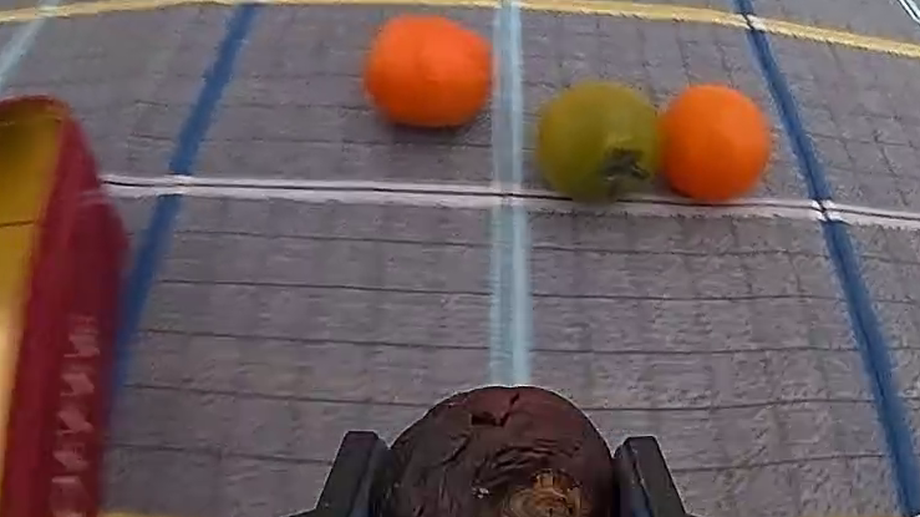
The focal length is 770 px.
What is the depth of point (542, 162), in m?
0.223
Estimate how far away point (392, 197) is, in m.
0.226
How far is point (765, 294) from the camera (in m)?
0.211
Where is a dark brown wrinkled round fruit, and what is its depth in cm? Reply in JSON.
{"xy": [496, 511], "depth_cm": 9.9}
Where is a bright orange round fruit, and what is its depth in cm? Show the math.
Position in the image: (711, 128)
Opposite edges: (715, 84), (715, 202)
Apparent size = 202 - 84 = 118 px
Real size ≈ 3.6 cm
Depth = focal length · real size / apparent size = 770 · 3.6 / 118 = 23.5 cm
